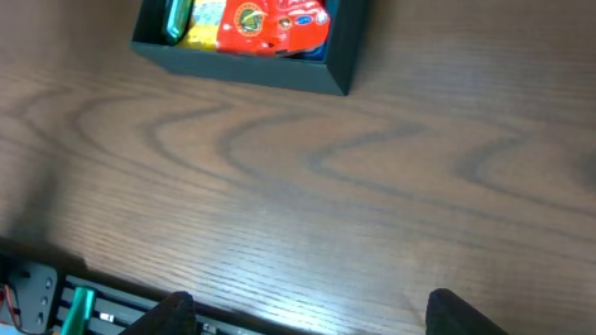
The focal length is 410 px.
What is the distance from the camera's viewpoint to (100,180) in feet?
1.53

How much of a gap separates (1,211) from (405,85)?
50.1 centimetres

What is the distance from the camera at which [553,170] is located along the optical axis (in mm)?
329

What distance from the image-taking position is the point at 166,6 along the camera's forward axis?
41.3 cm

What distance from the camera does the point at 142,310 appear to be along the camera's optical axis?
406 millimetres

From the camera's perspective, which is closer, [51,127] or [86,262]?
[86,262]

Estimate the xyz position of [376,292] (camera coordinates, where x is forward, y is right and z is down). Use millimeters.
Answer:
(357, 70, 110)

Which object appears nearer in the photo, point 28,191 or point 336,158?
point 336,158

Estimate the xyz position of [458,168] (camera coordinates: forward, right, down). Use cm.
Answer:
(35.2, 14.0, 0.1)

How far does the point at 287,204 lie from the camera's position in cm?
39.5

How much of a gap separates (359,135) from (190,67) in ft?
0.60

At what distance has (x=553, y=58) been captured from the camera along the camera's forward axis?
13.47 inches

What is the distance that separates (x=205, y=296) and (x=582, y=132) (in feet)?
1.21

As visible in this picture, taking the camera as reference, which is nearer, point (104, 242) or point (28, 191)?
point (104, 242)

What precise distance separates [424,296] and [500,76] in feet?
0.66

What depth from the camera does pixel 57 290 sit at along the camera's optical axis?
43.1 centimetres

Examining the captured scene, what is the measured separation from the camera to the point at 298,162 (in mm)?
398

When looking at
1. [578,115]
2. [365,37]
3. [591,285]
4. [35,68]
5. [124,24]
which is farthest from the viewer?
[35,68]

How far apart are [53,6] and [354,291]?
0.52 m

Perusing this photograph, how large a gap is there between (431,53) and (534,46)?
0.282 ft

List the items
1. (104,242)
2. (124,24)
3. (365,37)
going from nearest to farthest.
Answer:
(365,37) < (104,242) < (124,24)

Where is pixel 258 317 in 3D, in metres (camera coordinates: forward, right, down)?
(0.386, -0.037, 0.142)

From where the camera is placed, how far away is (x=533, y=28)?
0.35 m
